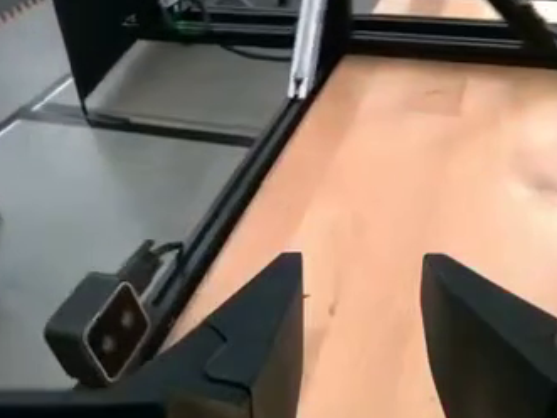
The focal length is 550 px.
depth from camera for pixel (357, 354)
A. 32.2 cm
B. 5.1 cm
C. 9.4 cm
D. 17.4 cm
A. 32.2 cm
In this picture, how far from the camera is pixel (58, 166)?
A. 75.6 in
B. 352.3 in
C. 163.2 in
A. 75.6 in
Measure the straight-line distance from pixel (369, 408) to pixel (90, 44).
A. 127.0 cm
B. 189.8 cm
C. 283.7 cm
B. 189.8 cm
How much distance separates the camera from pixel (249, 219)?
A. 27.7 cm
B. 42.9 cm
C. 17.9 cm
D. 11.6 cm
B. 42.9 cm
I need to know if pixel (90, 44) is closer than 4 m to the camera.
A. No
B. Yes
B. Yes
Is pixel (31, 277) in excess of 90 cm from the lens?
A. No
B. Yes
B. Yes
